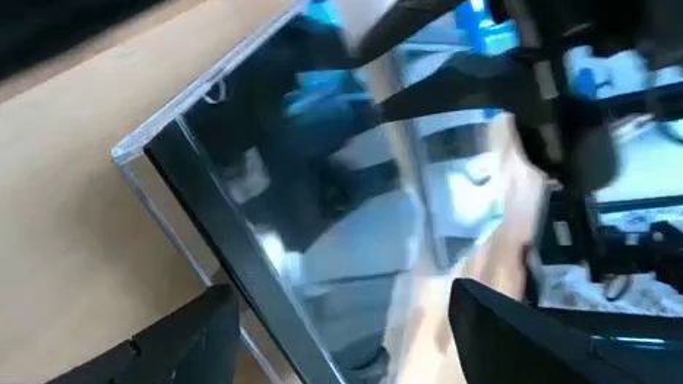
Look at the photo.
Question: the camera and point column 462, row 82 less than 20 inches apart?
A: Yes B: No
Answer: A

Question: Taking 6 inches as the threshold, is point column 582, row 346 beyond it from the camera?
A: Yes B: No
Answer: B

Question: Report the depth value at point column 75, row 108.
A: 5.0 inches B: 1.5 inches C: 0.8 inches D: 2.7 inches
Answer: A

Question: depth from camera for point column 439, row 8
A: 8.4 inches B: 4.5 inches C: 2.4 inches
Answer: A

